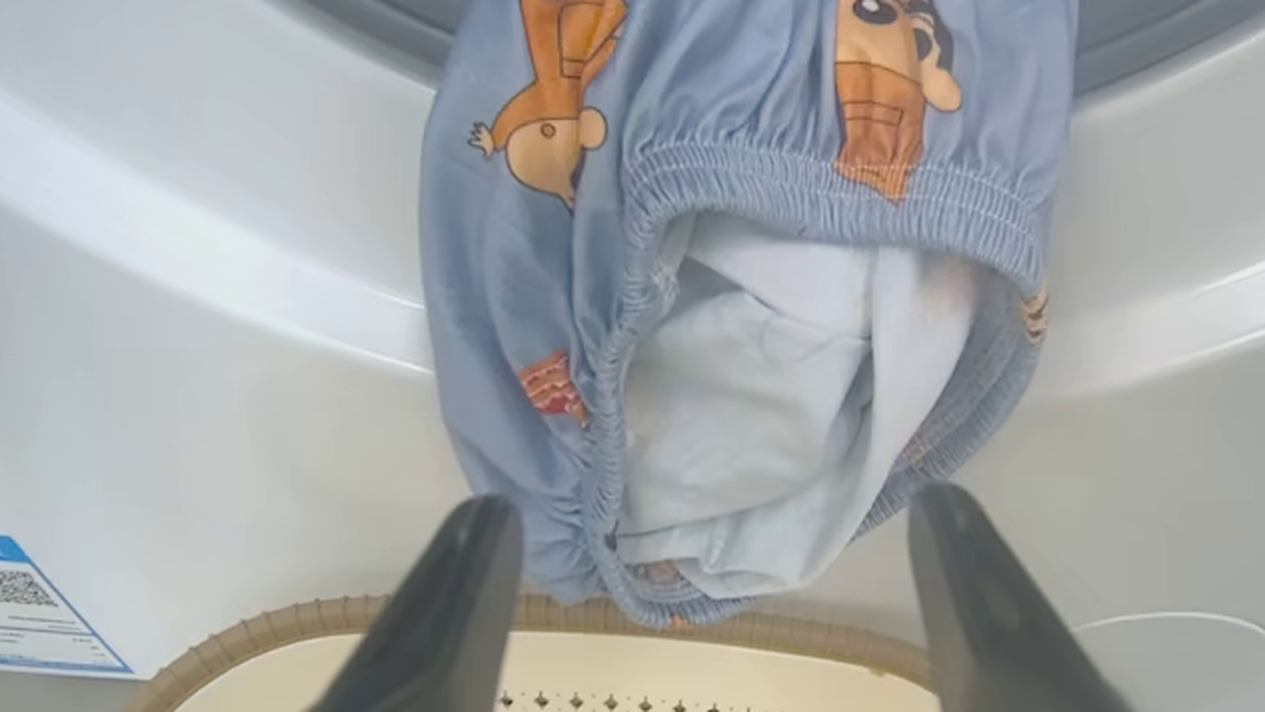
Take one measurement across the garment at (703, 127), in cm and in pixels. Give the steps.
Actual size ≈ 12.3 cm
Edge pixels: (434, 110), (1062, 151)
Size in pixels = sqrt((1062 - 434)^2 + (151 - 110)^2) = 629 px
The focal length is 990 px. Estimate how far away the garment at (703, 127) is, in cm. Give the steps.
Depth = focal length * actual size / size in pixels = 990 * 12.3 / 629 = 19.4 cm
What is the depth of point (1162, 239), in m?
0.238
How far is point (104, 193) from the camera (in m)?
0.236
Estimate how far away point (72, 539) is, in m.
0.326
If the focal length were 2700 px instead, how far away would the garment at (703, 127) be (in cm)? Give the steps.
Depth = focal length * actual size / size in pixels = 2700 * 12.3 / 629 = 52.8 cm
